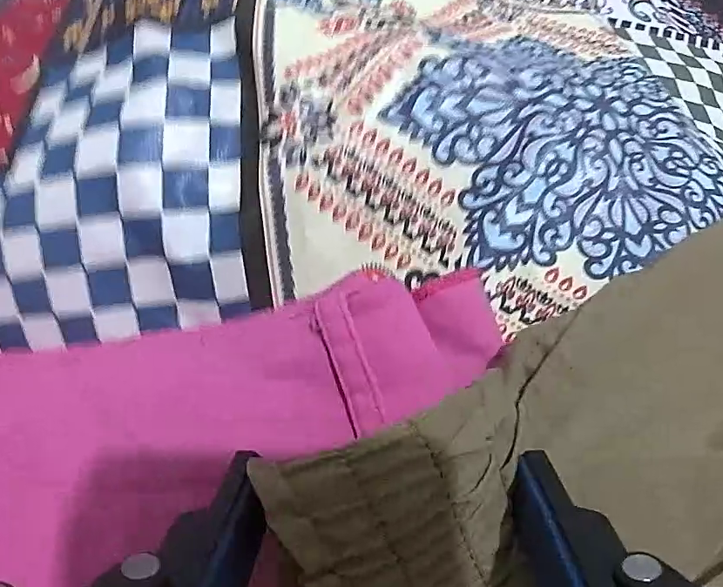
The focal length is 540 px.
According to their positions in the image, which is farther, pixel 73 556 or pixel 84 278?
pixel 84 278

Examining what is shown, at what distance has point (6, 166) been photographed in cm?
15.5

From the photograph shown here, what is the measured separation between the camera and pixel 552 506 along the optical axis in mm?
87

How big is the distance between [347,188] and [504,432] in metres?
0.084

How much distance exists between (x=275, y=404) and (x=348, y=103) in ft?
0.309

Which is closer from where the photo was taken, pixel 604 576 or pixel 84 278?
pixel 604 576

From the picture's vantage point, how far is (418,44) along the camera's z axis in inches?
6.84

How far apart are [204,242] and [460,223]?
78 mm

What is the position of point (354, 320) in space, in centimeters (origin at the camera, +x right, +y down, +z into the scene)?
(-0.2, 0.7, 14.0)

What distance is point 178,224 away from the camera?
0.515 feet

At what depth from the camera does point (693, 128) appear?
0.545ft

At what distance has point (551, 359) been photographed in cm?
13.0

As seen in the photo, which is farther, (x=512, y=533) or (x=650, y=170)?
(x=650, y=170)

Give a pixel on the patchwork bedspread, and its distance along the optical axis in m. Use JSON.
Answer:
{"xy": [547, 159], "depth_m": 0.158}

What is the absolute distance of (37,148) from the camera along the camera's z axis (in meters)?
0.155

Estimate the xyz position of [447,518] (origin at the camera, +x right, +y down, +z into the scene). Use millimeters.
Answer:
(17, 46, 103)

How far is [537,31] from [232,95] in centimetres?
13.7

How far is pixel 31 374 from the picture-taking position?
15.3 centimetres
